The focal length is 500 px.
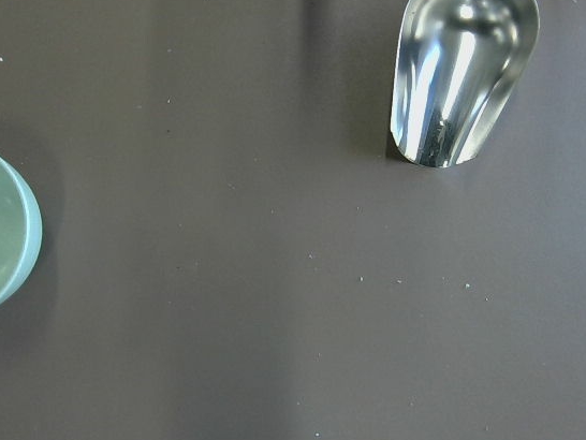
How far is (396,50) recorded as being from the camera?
15.63 inches

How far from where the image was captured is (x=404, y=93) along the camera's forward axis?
372 mm

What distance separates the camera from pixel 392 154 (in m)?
0.39

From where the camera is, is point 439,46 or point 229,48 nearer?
point 439,46

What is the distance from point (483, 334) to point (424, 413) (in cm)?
7.5

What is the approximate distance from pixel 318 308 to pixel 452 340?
10.5 centimetres

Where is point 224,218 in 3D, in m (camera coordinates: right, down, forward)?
(-0.054, -0.001, 0.393)

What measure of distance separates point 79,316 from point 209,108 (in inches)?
7.59

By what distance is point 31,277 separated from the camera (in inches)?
15.69

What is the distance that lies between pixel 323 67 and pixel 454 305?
21.4 cm

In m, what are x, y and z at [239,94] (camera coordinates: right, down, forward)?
(-0.043, -0.101, 0.401)

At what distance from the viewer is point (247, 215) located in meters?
0.39

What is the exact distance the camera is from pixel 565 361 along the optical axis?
36.8 cm

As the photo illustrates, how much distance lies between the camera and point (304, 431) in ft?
1.23

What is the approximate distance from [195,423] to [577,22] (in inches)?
17.12

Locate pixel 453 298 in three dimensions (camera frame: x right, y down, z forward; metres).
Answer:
(0.123, 0.060, 0.377)

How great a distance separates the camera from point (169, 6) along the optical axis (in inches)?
16.18

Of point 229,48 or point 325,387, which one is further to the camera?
point 229,48

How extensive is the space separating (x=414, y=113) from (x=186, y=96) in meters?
0.18

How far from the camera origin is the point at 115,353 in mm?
388
